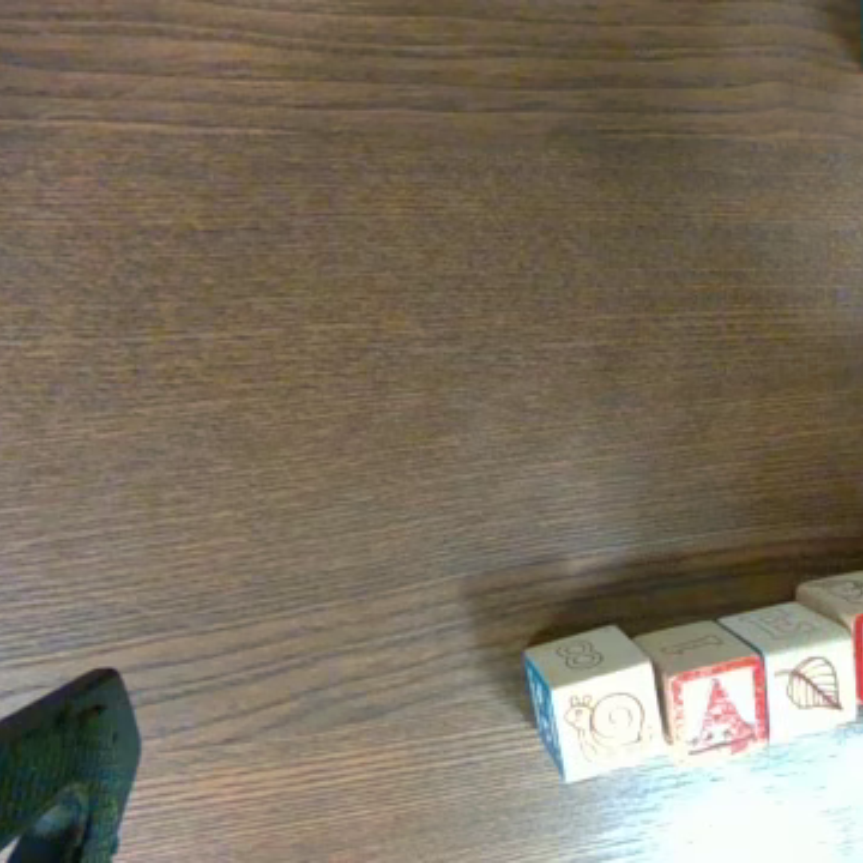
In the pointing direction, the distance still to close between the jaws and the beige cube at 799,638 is 11.5 cm.
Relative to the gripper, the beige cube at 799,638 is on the right.
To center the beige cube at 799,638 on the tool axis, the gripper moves 8.6 cm right and 8.9 cm down.
